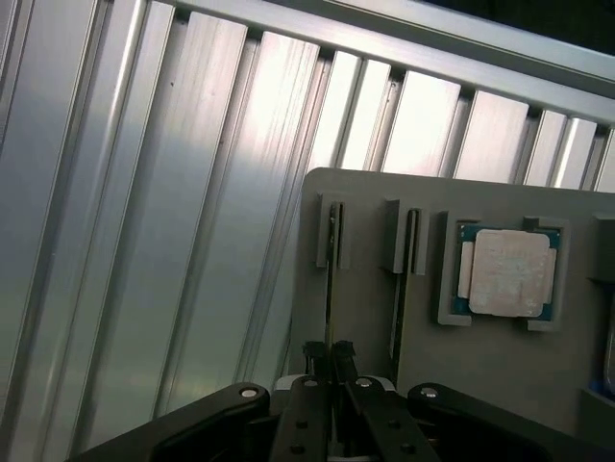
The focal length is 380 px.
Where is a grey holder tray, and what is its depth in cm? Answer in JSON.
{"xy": [532, 368], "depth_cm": 20.6}
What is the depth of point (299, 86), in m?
0.205
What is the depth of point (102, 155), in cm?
20.2
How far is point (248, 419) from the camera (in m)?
0.096
